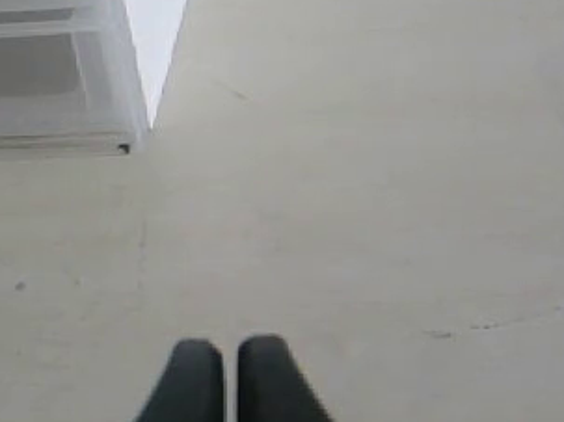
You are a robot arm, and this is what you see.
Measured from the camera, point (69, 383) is 35.2 cm away.
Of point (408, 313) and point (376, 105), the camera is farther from point (376, 105).
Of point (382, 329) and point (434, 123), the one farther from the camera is point (434, 123).
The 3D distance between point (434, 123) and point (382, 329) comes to 14.0 cm.
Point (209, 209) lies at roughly 42.4 cm from the camera.
